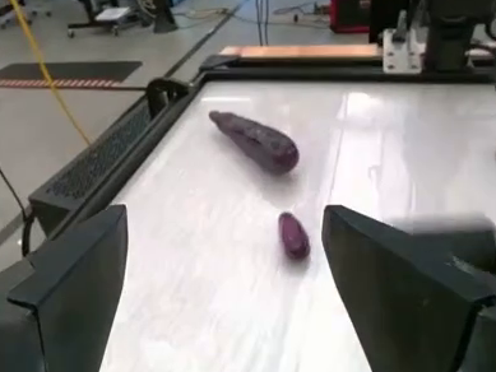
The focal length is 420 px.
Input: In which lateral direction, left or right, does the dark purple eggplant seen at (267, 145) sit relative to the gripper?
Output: Right.
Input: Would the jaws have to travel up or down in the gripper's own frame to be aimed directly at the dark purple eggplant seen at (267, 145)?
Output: Down.
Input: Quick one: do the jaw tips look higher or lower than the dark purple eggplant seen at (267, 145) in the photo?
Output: Lower.
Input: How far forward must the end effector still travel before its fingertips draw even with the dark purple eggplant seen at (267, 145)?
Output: 13.4 inches.
